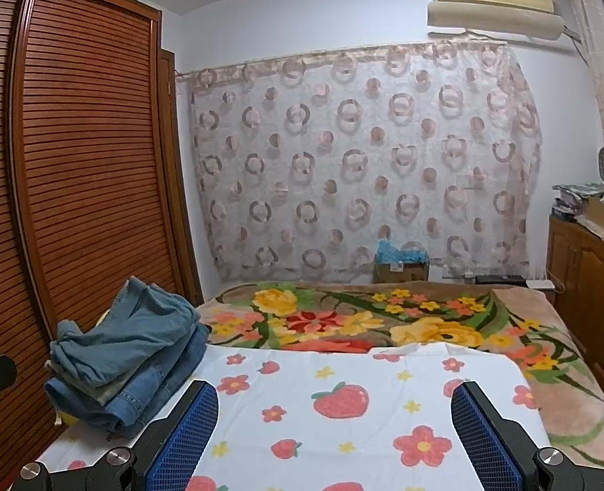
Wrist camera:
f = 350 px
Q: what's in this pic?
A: A bedroom seen over two gripper fingers, with a strawberry-print sheet and a floral blanket on the bed, a pile of folded clothes on the left, a louvered wooden closet and a patterned curtain at the back.
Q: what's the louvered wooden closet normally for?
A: storing clothes
Q: How far into the scene is the cardboard box at (402, 271), counting from the camera? Answer in a sentence.
A: The cardboard box at (402, 271) has a depth from the camera of 2.10 meters.
Q: Okay, how far behind pixel (416, 430) does pixel (19, 352) sit? Answer in a sentence.
A: Pixel (19, 352) is more remote from the camera than pixel (416, 430) by 0.27 meters.
Q: Depth estimate for pixel (342, 183), please. Answer in a sentence.
A: Pixel (342, 183) is at a depth of 2.30 meters.
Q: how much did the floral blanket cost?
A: can't tell from a photo
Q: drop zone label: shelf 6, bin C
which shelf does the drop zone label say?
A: shelf 6
Q: Distance of pixel (266, 165) from the lens? Answer in a sentence.
A: Pixel (266, 165) appears at a camera distance of 2.38 meters.
